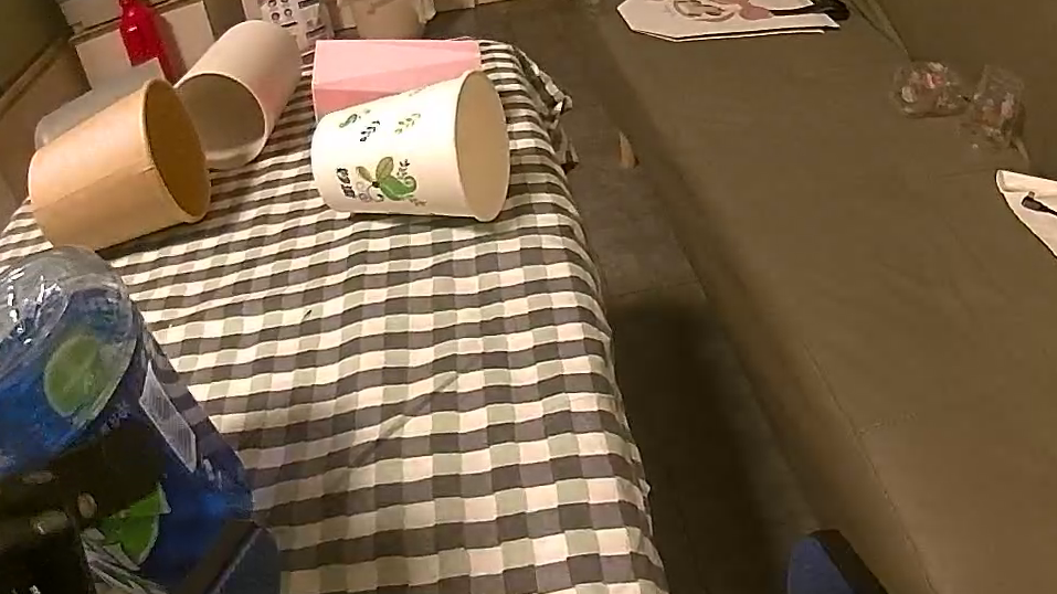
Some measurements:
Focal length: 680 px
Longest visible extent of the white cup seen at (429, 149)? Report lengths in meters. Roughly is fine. Approximately 0.09 m.
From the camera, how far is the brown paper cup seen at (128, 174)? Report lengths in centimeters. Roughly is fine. The brown paper cup seen at (128, 174) sits about 30 cm away.
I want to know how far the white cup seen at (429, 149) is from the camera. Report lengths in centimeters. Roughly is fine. Roughly 28 cm from the viewpoint.
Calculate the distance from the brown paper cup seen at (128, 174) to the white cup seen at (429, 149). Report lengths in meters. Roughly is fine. roughly 0.17 m
